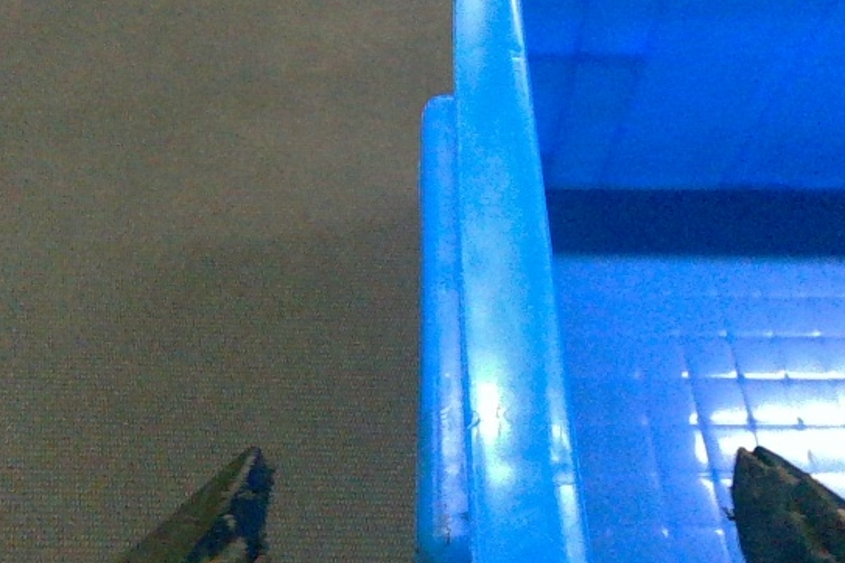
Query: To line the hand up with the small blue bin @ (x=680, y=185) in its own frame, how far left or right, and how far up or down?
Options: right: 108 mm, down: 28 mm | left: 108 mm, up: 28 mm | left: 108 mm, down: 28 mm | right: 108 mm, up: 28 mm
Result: right: 108 mm, down: 28 mm
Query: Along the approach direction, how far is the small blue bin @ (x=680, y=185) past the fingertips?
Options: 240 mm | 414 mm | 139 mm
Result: 240 mm
